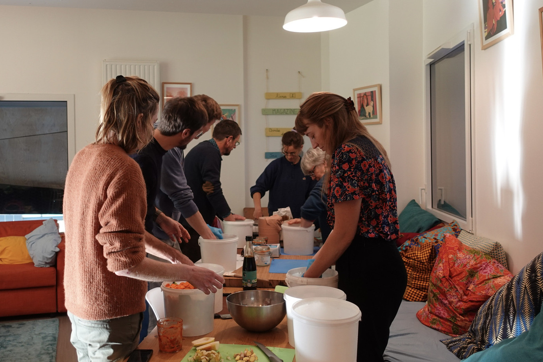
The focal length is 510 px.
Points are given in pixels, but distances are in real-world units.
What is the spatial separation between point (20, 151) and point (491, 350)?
4.93 meters

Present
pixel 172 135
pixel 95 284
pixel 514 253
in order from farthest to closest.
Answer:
pixel 514 253 > pixel 172 135 > pixel 95 284

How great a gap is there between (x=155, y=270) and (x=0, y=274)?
346cm

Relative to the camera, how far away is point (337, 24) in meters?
3.42

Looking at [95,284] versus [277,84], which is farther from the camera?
[277,84]

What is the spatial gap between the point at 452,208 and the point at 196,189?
6.26 ft

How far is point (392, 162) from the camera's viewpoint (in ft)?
14.0

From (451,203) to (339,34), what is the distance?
2.03m

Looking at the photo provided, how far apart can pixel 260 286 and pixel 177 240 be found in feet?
1.46

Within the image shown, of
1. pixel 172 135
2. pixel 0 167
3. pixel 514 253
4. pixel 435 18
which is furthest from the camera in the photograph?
pixel 0 167

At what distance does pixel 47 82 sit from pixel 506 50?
14.4ft

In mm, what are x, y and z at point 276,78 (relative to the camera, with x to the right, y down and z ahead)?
(52, -1170, 5828)

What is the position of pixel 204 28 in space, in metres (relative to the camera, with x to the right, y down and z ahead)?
(-0.74, -1.69, 5.61)

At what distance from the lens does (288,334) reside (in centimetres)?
158

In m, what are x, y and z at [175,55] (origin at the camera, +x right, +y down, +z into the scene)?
(-1.05, -1.38, 5.54)

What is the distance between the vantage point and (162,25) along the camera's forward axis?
5.51 metres

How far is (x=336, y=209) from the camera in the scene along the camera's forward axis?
6.03ft

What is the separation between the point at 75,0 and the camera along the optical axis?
4438 millimetres

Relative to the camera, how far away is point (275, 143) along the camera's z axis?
5821 millimetres

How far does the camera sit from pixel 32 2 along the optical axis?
15.0 feet

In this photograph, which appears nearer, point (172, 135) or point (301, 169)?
point (172, 135)

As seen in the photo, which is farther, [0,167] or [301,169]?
[0,167]

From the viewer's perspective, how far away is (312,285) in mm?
1717
